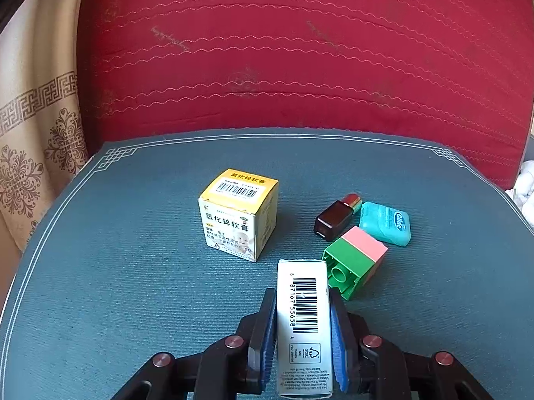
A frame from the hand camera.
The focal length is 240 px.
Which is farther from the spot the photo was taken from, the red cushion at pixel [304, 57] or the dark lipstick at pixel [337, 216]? The red cushion.
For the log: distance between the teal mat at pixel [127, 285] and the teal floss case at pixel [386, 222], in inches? 8.9 inches.
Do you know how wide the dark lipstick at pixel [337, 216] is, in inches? 0.9 inches.
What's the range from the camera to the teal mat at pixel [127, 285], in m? 0.150 meters.
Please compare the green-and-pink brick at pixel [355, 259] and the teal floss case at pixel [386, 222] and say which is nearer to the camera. The green-and-pink brick.
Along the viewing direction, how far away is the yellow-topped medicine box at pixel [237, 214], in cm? 15.7 centimeters.
